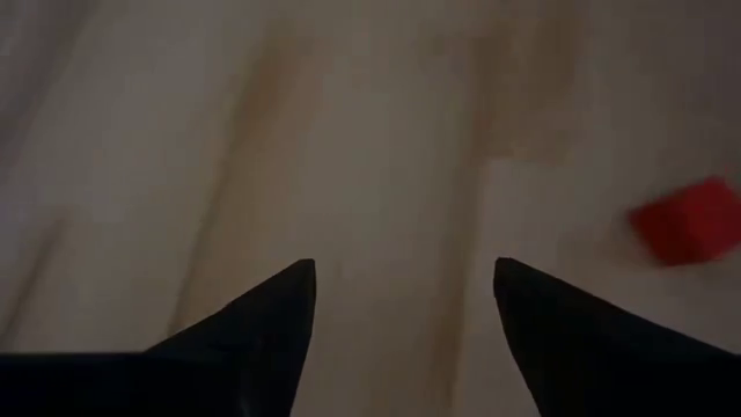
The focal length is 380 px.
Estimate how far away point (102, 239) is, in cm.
19.1
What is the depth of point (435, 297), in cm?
18.2
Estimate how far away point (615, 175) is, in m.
0.197
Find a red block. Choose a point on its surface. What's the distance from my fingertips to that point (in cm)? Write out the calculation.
Where the fingertips would meet: pixel (407, 277), depth ≈ 11.0 cm
Red block: pixel (683, 226), depth ≈ 16.2 cm
Forward = object depth - fingertip depth = 16.2 - 11.0 = 5.2 cm
Right of the fingertips ≈ 12.6 cm
Down from the fingertips ≈ -1.3 cm
Distance = √(forward² + right² + down²) = √(5.2² + 12.6² + (-1.3)²) = 13.7 cm
